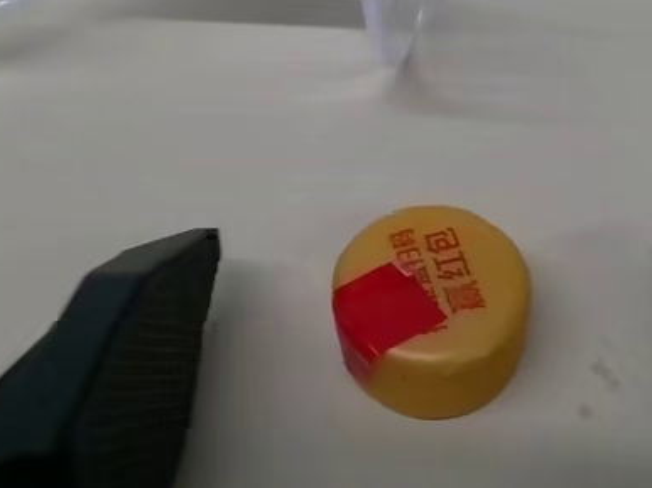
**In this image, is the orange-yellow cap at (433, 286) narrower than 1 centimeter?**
Nope

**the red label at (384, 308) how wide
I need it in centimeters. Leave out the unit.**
1.3

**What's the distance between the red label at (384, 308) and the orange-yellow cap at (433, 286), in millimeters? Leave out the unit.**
7

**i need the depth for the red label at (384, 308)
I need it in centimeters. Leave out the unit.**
8.9

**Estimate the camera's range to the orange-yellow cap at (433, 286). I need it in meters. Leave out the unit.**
0.091

